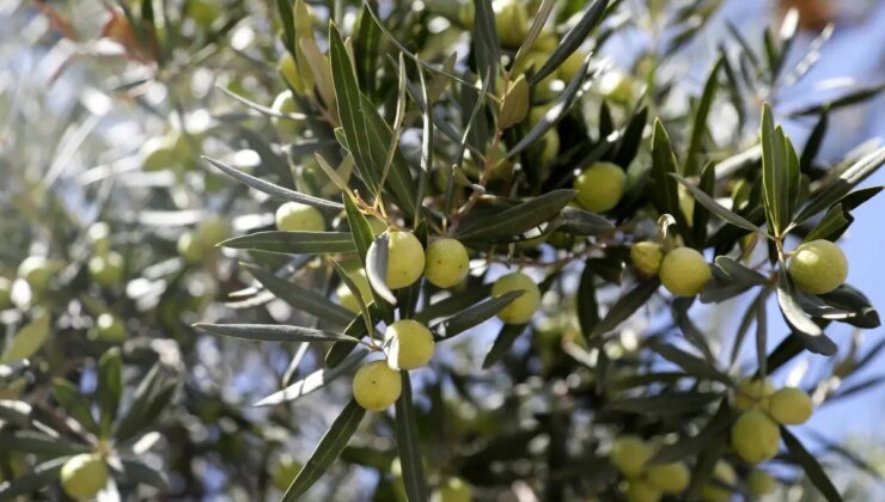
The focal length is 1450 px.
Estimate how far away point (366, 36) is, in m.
0.531
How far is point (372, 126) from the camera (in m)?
0.467
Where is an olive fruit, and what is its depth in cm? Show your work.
Position in the image: (684, 271)
Edge pixels: (658, 269), (712, 276)
Size in the image = sqrt((712 - 658)**2 + (276 - 269)**2) = 54 px
True size ~ 1.8 cm
Depth = focal length * true size / size in the image = 1450 * 1.8 / 54 = 48.3 cm
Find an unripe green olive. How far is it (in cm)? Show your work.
Position in the image: (818, 267)
Edge pixels: (789, 265), (847, 267)
Size in the image = sqrt((847 - 789)**2 + (267 - 265)**2) = 58 px
True size ~ 1.8 cm
Depth = focal length * true size / size in the image = 1450 * 1.8 / 58 = 45.0 cm
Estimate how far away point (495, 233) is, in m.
0.484
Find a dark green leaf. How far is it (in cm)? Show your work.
Position in the image: (273, 332)
Edge pixels: (194, 328), (358, 341)
Size in the image = sqrt((358 - 194)**2 + (341 - 328)**2) = 165 px
True size ~ 5.2 cm
Depth = focal length * true size / size in the image = 1450 * 5.2 / 165 = 45.7 cm
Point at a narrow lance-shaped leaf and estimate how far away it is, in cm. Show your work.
Position in the image: (351, 108)
Edge pixels: (330, 23), (373, 191)
Size in the image = sqrt((373 - 330)**2 + (191 - 23)**2) = 173 px
True size ~ 5.5 cm
Depth = focal length * true size / size in the image = 1450 * 5.5 / 173 = 46.1 cm
